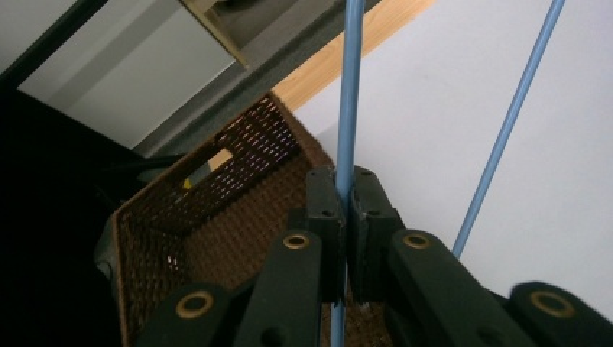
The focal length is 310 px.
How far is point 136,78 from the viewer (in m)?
1.313

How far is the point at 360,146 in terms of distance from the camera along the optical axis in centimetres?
41.7

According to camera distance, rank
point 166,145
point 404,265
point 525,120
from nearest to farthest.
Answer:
point 404,265, point 525,120, point 166,145

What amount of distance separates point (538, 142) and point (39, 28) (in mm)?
1422

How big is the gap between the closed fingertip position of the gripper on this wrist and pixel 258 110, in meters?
0.278

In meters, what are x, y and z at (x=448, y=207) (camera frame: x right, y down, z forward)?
(0.155, 0.037, 0.341)

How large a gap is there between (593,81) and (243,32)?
5.157 feet

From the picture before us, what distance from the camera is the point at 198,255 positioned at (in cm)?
46.0

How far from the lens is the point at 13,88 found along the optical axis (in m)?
0.948

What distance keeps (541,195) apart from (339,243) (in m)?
0.318

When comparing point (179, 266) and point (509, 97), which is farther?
point (179, 266)

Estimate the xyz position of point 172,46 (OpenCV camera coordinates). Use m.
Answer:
(-0.556, -0.525, 1.293)

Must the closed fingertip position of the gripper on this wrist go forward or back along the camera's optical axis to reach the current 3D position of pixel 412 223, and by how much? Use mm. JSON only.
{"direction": "forward", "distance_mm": 238}

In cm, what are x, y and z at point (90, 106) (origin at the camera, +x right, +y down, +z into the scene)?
(-90.6, -28.2, 130.2)

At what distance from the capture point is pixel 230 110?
1445 millimetres

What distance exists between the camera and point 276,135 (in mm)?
417

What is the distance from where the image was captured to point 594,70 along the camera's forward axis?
1.074 feet

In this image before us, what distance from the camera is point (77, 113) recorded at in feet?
4.251

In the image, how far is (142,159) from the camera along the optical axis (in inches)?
53.32

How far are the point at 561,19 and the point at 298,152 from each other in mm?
354

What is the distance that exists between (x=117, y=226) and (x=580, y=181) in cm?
50.7

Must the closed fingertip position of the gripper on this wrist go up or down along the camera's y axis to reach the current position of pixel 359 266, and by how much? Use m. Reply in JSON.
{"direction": "down", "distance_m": 0.017}

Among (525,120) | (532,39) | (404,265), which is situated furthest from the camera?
(532,39)

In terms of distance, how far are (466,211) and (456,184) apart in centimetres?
3.3

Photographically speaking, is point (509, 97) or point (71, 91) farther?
point (71, 91)

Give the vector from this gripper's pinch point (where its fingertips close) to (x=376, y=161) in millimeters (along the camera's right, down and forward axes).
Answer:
(79, -23, 285)

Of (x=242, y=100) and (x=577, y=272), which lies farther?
(x=242, y=100)
